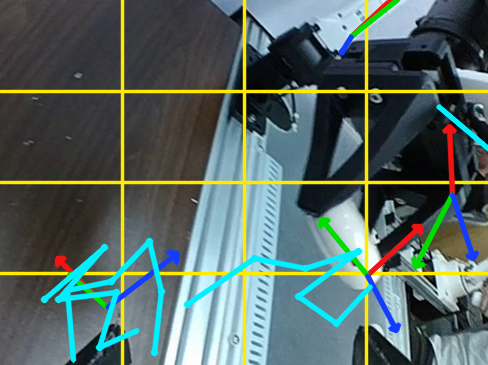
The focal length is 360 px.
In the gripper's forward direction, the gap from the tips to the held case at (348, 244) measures 0.059 meters.
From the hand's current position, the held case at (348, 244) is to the right.
